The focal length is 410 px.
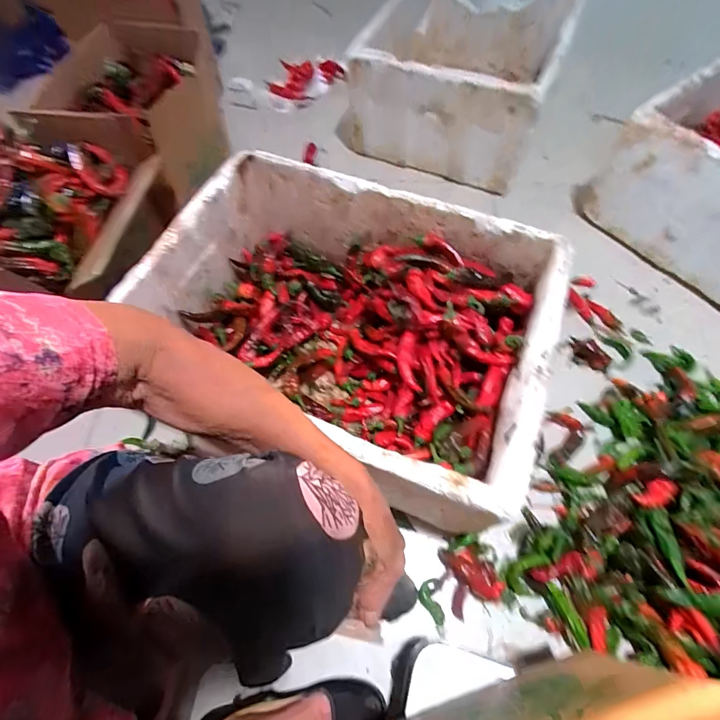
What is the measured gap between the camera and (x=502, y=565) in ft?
2.08

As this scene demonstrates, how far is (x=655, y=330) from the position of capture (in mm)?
890

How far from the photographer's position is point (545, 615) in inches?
23.80

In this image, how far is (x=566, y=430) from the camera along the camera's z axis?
2.425 feet

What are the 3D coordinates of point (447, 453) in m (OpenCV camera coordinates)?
(0.121, 0.130, 0.572)

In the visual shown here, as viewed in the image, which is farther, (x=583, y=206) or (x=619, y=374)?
(x=583, y=206)

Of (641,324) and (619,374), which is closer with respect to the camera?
(619,374)

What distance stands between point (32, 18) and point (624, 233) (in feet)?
5.56

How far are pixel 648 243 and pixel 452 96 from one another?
55.2 cm

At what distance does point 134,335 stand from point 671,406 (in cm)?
85.2

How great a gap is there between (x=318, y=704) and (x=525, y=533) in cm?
37.1

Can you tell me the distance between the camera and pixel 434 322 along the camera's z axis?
2.050 feet

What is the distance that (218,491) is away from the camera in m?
0.22

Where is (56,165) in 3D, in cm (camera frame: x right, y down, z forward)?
(-46.9, -30.1, 63.6)

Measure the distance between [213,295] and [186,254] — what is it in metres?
0.08

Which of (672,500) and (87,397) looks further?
(672,500)

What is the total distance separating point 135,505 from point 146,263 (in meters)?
0.45

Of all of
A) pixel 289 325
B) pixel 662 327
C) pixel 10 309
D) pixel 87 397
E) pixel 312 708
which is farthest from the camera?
pixel 662 327

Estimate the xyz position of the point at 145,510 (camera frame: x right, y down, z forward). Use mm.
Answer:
(-121, 84, 232)

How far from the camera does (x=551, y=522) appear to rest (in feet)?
2.13

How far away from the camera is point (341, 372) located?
72.5 cm

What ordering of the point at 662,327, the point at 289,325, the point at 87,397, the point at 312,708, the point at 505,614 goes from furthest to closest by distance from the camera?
1. the point at 662,327
2. the point at 289,325
3. the point at 505,614
4. the point at 312,708
5. the point at 87,397

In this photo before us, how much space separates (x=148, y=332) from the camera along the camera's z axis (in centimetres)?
31.0
